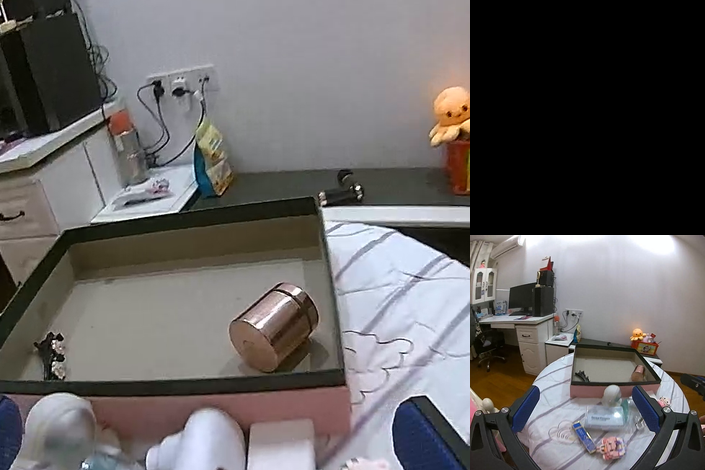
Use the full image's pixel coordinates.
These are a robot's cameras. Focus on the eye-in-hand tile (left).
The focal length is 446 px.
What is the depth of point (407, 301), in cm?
34.6
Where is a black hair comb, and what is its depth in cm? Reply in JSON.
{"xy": [52, 352], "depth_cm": 37.9}
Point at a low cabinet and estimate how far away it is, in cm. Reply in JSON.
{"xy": [451, 213], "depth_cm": 102.2}
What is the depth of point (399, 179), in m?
1.241
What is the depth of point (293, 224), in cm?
44.2
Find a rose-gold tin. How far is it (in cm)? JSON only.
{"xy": [274, 327], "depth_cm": 30.0}
